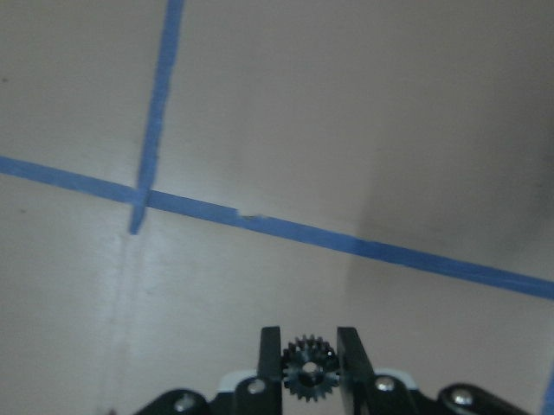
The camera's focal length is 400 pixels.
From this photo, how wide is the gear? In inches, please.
~0.7 inches

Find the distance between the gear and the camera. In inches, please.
~5.4 inches

